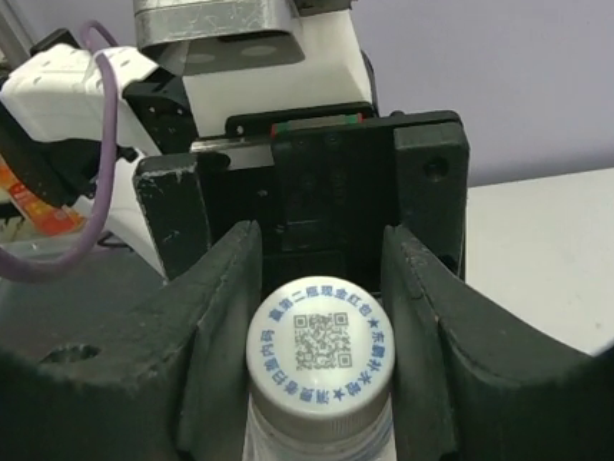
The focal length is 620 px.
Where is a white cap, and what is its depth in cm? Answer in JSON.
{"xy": [318, 342], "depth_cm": 11.7}
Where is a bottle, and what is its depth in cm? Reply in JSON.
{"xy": [318, 460], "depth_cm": 11.9}
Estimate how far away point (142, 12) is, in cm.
16.2
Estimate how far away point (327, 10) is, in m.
0.177
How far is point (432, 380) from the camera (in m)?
0.081
